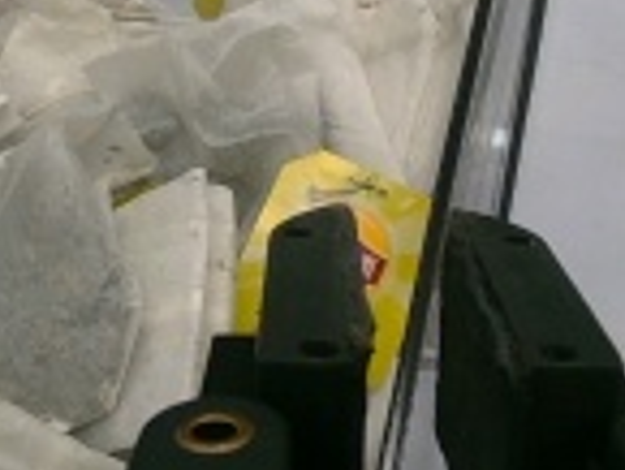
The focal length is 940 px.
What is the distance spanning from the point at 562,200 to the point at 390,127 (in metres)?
0.106

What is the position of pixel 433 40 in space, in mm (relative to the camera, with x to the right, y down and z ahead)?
(22, -34, 168)

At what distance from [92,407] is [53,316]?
0.040ft

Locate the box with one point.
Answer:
(489,66)

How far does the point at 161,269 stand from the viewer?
11.6 cm

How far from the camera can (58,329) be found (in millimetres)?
107

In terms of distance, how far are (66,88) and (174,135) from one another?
0.085 ft

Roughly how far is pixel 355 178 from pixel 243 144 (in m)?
0.025

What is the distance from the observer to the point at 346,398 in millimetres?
74

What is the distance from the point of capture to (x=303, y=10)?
0.563 feet

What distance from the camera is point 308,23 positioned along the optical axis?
169 millimetres

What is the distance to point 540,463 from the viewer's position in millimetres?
75

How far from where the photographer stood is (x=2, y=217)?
0.126 m

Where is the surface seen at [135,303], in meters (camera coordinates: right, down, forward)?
(-0.020, 0.008, 0.107)

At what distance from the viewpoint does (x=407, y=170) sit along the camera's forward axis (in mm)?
157
